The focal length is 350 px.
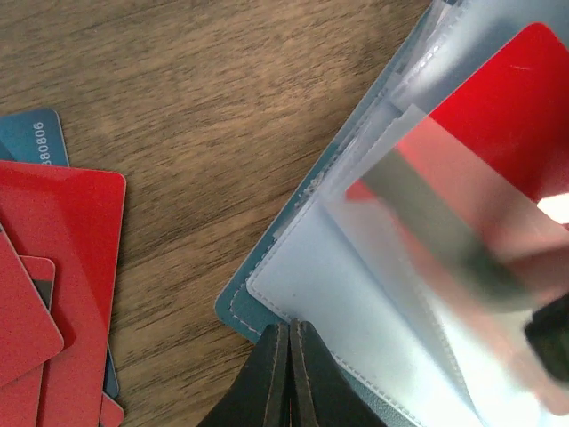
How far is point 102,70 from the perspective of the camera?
0.10 metres

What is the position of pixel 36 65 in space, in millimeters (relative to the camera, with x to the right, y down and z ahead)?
(-74, -44, 100)

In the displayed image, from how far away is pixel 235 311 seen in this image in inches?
3.80

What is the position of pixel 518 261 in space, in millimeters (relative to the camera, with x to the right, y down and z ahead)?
(55, 11, 82)

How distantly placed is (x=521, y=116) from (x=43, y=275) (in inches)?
4.93

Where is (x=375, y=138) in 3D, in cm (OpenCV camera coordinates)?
(2.0, -1.8, 8.1)

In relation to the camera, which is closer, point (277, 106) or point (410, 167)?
point (410, 167)

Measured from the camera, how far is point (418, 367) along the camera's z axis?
93mm

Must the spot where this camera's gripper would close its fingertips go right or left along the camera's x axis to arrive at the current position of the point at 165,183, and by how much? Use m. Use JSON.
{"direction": "left", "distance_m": 0.036}

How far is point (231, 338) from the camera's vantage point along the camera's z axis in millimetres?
100

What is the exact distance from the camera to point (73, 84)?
10.1 cm

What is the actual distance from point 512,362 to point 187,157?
0.341 ft

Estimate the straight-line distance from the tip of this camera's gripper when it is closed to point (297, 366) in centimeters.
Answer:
2.6

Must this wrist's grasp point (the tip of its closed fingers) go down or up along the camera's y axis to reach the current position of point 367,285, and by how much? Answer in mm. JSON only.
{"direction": "up", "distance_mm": 17}

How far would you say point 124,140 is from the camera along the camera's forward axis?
0.10 meters

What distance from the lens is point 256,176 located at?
101 mm

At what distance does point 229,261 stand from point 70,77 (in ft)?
0.23

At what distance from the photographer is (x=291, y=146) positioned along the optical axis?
102 millimetres

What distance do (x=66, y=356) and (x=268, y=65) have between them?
101 millimetres

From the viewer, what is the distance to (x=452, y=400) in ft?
0.30

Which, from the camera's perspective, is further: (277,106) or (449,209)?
(277,106)

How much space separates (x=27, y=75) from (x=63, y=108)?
0.01m

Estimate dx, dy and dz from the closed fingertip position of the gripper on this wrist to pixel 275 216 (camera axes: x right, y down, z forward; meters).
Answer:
(-0.004, -0.035, 0.006)
